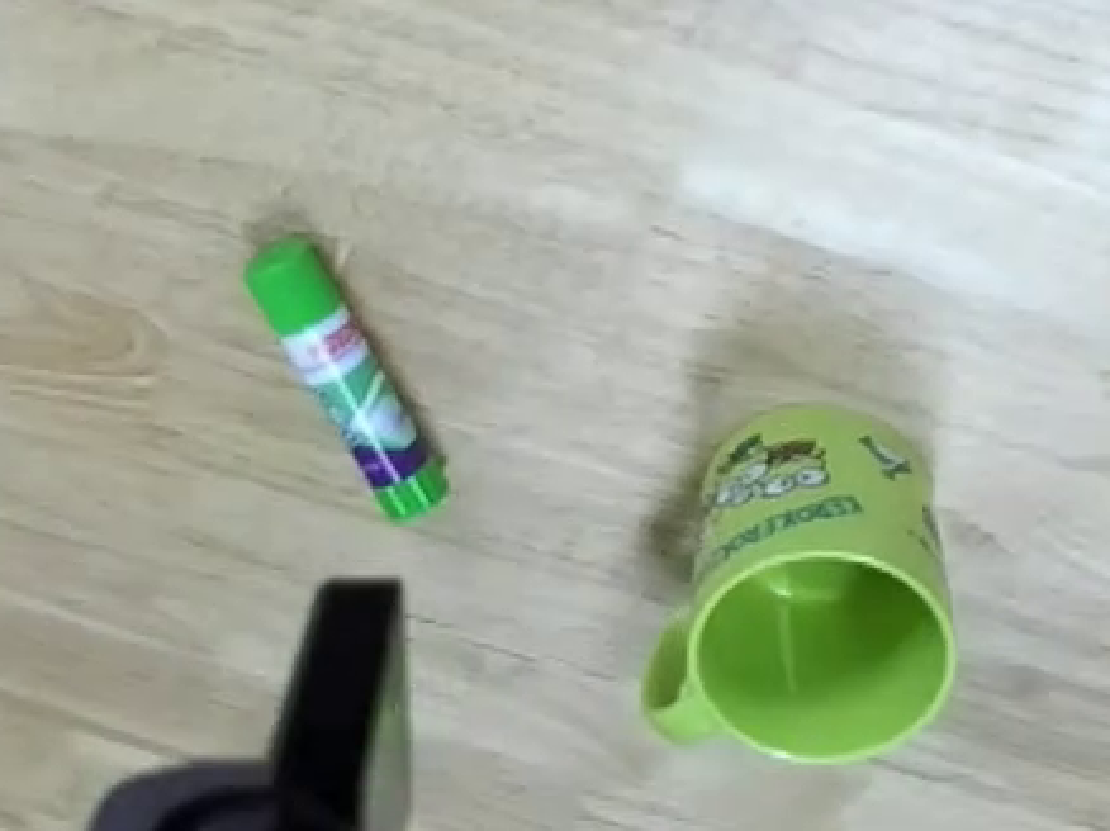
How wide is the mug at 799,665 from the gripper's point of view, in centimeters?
8.8 cm
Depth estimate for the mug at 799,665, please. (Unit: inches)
25.7 in
